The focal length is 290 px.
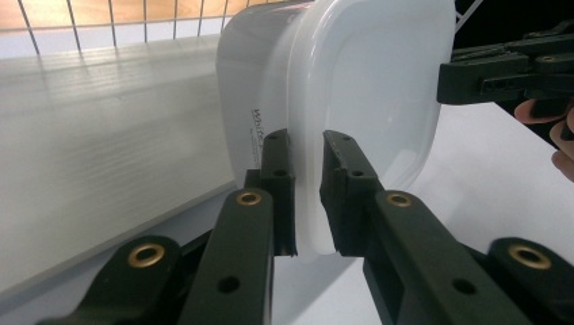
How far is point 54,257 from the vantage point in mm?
138

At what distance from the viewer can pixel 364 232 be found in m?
0.083

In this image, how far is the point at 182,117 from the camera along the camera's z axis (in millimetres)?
217

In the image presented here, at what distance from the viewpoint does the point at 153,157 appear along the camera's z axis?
18.8 centimetres

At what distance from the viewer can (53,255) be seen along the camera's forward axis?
13.9 cm

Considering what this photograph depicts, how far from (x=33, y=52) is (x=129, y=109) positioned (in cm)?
8.0

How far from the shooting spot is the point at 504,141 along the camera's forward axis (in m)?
0.401

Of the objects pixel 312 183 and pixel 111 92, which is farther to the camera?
pixel 111 92

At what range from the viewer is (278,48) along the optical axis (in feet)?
0.375

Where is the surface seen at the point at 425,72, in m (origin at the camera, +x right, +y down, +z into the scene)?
(0.083, -0.054, 0.175)

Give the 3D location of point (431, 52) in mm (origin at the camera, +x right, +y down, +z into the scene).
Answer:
(83, -64, 169)

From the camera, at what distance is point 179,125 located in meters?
0.211

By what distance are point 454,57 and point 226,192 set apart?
0.564ft

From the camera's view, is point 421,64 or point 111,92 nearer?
point 421,64

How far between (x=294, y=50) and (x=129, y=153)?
13.5 cm

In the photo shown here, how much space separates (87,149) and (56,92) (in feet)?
0.176

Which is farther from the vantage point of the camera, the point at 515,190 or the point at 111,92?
the point at 515,190

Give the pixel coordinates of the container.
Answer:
(339, 95)
